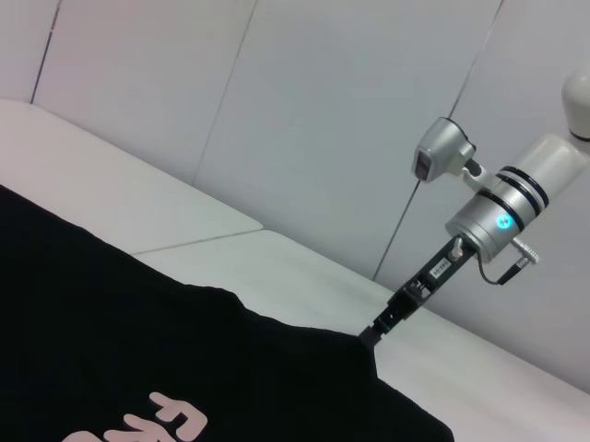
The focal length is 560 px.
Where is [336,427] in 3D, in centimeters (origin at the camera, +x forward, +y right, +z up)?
(44.4, 3.7, -16.0)

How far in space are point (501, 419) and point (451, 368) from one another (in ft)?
0.29

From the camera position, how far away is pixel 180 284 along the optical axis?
1.900 ft

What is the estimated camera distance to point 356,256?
900 millimetres

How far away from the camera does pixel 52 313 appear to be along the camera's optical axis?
1.463 ft

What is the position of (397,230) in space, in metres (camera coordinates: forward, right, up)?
(0.874, 0.170, -0.010)

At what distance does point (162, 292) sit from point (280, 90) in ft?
1.57

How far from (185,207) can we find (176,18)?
0.35 meters

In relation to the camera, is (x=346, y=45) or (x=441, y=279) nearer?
(x=441, y=279)

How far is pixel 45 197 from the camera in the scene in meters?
0.68

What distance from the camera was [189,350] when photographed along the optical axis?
0.47 m

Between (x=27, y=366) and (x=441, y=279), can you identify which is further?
(x=441, y=279)

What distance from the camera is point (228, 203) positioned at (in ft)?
3.20

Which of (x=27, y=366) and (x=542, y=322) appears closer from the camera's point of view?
(x=27, y=366)

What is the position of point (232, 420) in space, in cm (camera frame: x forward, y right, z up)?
(40.3, -4.0, -14.0)

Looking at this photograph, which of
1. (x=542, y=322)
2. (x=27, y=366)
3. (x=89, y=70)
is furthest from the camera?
(x=89, y=70)

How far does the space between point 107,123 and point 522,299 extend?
0.76 meters

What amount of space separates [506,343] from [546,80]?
1.233 ft

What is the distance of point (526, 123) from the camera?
0.79 m

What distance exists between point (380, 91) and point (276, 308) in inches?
16.06

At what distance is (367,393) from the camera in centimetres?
51.0

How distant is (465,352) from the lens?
73.4 cm

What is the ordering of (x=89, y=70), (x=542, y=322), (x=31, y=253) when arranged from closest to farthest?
(x=31, y=253) → (x=542, y=322) → (x=89, y=70)
